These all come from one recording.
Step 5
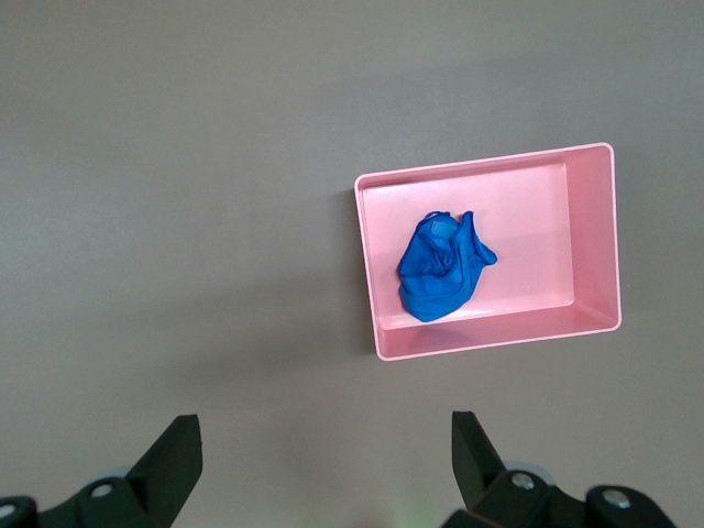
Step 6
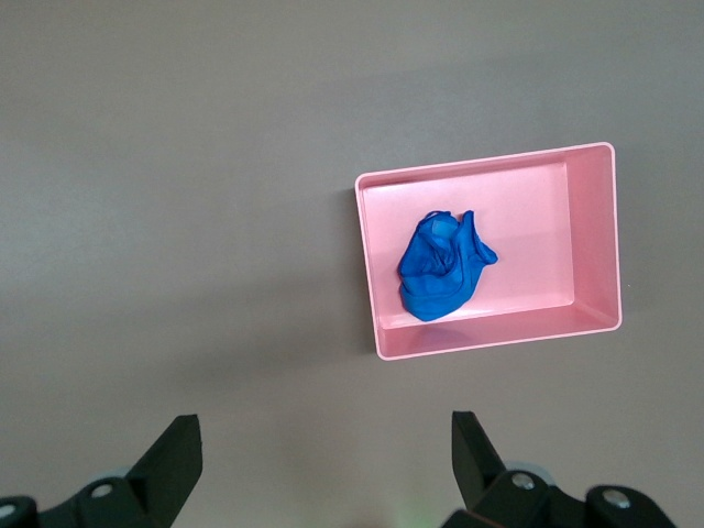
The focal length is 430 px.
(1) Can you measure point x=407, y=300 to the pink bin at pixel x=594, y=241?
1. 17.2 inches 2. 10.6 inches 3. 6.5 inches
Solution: 2
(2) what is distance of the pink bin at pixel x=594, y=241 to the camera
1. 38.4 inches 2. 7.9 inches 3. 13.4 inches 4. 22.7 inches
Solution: 4
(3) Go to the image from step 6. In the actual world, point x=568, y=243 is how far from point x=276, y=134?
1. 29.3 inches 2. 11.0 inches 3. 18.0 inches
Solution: 3
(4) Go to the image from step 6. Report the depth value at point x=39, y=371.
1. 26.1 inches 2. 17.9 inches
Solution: 1
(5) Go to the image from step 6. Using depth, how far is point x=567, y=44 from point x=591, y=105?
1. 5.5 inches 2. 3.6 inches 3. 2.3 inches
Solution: 2
